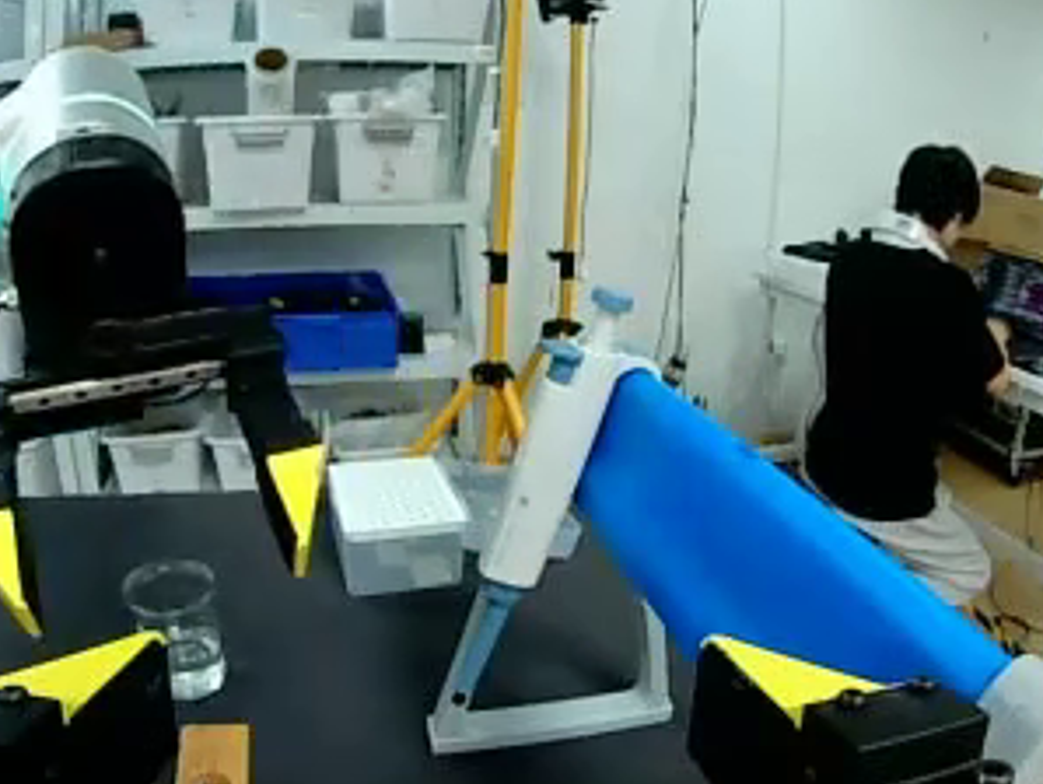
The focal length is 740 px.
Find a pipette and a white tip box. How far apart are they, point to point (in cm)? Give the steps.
Pipette: pixel (551, 463), depth ≈ 32.2 cm
White tip box: pixel (397, 516), depth ≈ 60.6 cm
Difference in the image plane ≈ 11.1 cm
Depth difference = 60.6 - 32.2 = 28.4 cm
Distance = √(difference in the image plane² + depth difference²) = √(11.1² + 28.4²) = 30.5 cm
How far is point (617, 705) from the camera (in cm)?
45.5
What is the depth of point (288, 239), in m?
2.343
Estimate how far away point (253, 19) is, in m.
1.746
